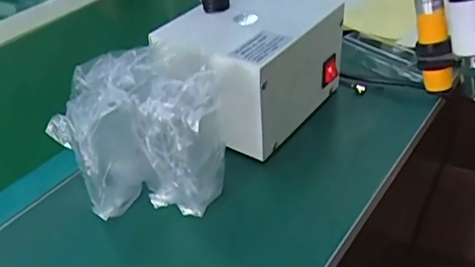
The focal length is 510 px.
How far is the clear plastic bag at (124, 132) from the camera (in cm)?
42.7
